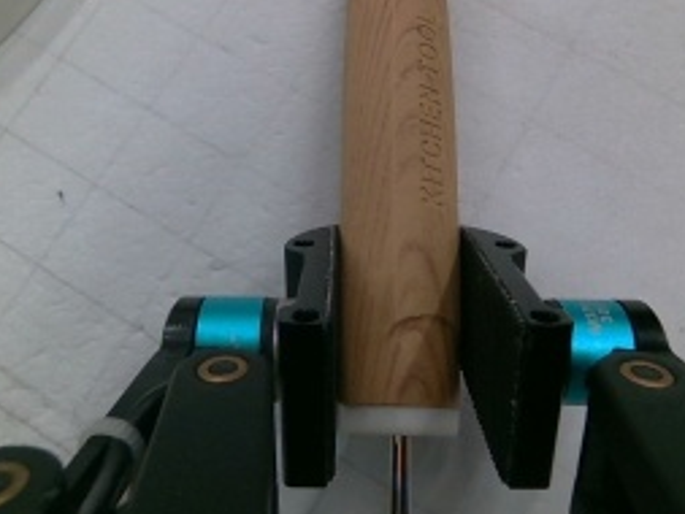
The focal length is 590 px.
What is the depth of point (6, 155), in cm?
12.4
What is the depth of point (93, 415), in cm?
11.1
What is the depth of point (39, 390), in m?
0.114
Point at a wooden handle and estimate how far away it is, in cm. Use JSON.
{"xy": [402, 217], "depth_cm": 8.2}
